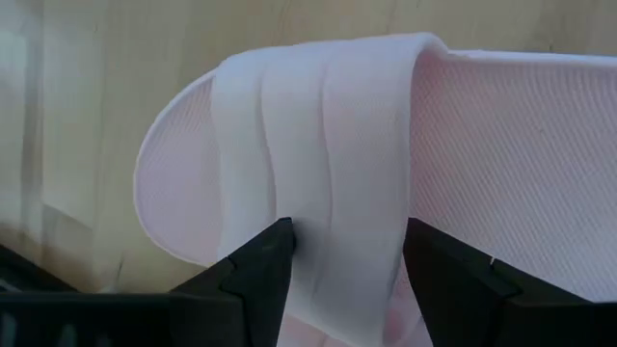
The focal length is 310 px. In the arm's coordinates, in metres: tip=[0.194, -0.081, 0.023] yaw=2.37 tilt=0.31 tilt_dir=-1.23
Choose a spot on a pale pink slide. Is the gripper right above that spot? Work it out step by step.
Pale pink slide: at (352, 135)
Spot straight below the gripper: (340, 231)
Gap right in the image ≈ 0.004 m
Gap up in the image ≈ 0.033 m
Image right, in the arm's axes = (cos(yaw), sin(yaw)) = (cos(2.37), sin(2.37)) = (-0.717, 0.697)
Image up, in the arm's axes = (-sin(yaw), cos(yaw)) = (-0.697, -0.717)
Move = gap right × image right + gap up × image up = 0.004 × (-0.717, 0.697) + 0.033 × (-0.697, -0.717) = (-0.026, -0.021) m
New position = tip + move = (0.194, -0.081) + (-0.026, -0.021) = (0.168, -0.102) m
Length of the move = √((-0.026)² + (-0.021)²) = 0.033 m
Lined up (within 0.02 m)? 0.033 ≥ 0.02, so no
